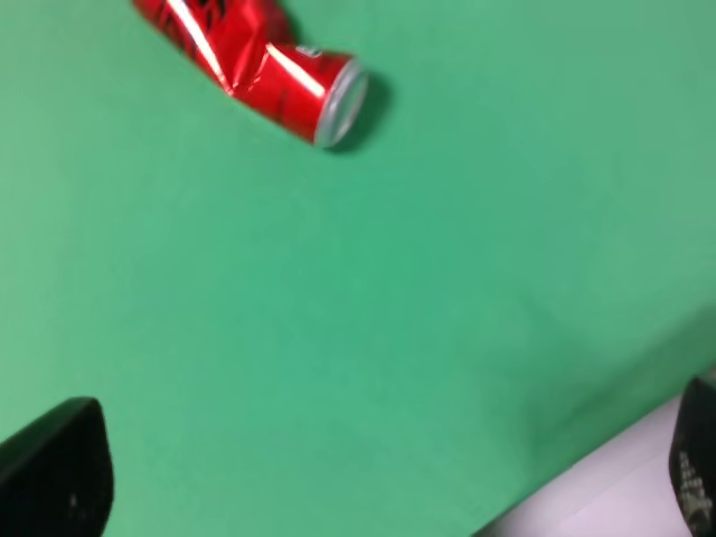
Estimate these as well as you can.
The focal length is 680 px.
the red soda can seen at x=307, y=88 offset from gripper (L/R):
3.4 cm left
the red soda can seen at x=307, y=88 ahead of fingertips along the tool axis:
28.7 cm
